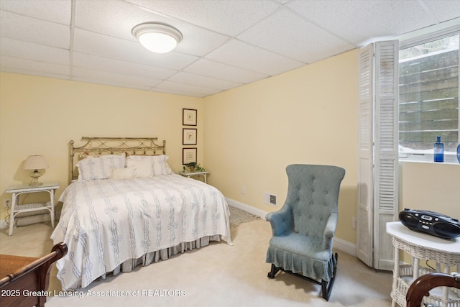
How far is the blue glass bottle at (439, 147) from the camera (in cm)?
199.9
